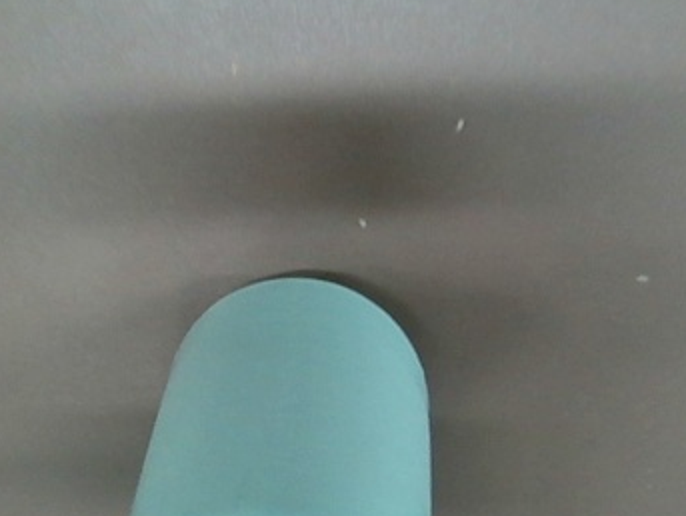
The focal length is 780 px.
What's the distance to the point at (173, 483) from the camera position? ~13.9 centimeters
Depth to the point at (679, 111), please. ~19.4 centimeters
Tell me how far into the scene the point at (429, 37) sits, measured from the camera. ~19.0 centimeters
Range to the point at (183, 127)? ~19.7 centimeters
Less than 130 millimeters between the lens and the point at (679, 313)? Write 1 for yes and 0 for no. 0
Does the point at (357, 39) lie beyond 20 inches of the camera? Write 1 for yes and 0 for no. 0
